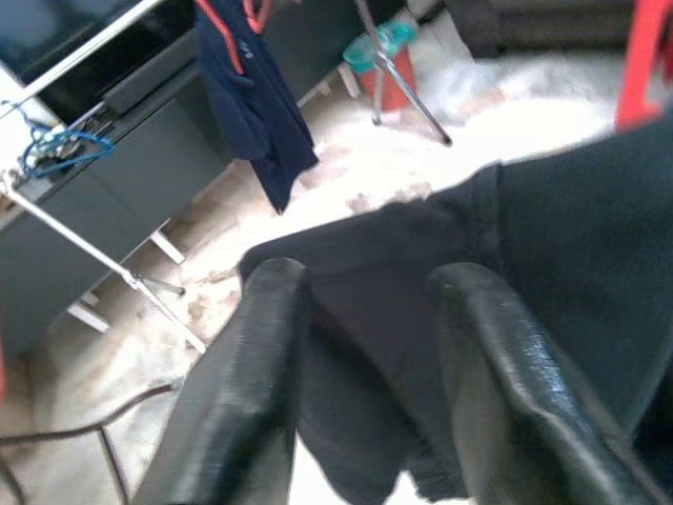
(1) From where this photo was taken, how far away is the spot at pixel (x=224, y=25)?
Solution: about 42.2in
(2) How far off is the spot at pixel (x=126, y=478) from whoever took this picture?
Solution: about 42.6in
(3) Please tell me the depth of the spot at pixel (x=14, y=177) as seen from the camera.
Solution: about 57.4in
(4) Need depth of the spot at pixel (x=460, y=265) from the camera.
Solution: about 3.5in
